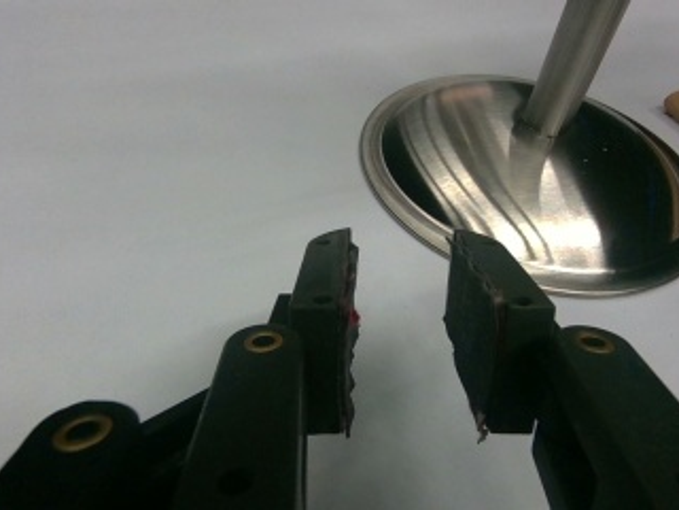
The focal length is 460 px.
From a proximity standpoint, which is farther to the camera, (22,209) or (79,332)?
(22,209)

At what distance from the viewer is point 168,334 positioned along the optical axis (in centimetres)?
13.6

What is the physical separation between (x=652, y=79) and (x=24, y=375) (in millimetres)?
330

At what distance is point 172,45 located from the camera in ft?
0.838

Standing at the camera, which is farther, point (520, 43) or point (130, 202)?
point (520, 43)

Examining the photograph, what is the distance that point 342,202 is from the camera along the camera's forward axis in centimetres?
17.7

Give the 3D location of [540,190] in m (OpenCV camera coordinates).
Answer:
(0.080, -0.026, 0.181)

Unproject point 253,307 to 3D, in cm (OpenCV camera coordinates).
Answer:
(-2.6, 1.6, 14.4)

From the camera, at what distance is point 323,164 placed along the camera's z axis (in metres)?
0.193

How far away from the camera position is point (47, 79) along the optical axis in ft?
0.742

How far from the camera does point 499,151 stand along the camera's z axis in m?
0.197

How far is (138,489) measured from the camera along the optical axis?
0.059m

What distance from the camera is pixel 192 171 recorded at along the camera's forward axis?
7.33 inches

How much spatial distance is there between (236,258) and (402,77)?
0.148 meters

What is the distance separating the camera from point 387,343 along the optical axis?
137 mm

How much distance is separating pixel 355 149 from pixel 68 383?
13.6 cm

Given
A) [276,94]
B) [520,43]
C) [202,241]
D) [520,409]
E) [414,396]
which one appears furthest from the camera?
[520,43]

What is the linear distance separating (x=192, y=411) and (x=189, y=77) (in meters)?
0.207

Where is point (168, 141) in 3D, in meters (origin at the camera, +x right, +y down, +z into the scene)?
(-0.072, -0.048, 0.198)

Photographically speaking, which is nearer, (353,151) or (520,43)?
(353,151)

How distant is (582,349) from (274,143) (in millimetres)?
161

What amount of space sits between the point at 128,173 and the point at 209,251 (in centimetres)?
5.6

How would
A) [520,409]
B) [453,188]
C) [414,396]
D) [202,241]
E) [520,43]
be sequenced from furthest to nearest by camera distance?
[520,43] > [453,188] > [202,241] > [414,396] > [520,409]
